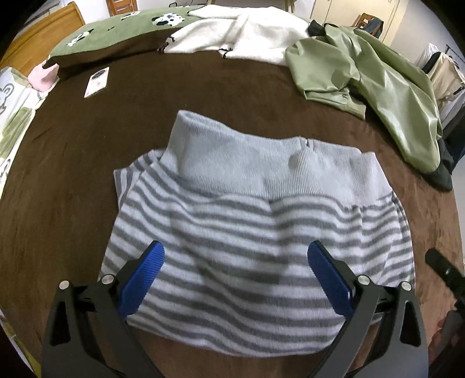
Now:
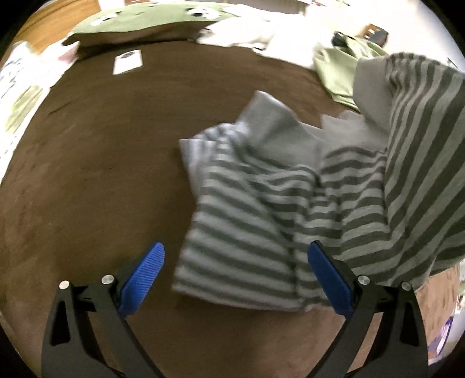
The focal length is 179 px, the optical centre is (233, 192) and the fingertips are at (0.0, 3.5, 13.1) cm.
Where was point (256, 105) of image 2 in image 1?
[177, 128]
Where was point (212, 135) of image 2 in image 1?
[142, 164]
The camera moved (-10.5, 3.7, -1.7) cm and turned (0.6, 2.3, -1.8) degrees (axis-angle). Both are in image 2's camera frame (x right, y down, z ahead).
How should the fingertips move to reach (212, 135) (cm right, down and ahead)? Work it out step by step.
Match in image 1: (142, 164)
Lens distortion: too large to triangulate
Depth by eye ~ 23.8 cm
Right of the camera ~ -2.9 cm
Down from the camera ~ -7.9 cm
From the fingertips = (right, down, depth) - fingertips = (-2.9, -7.9, 23.8) - (0.0, 3.5, 13.1) = (-2.9, -11.4, 10.7) cm
Would the fingertips close on that exact spot? no
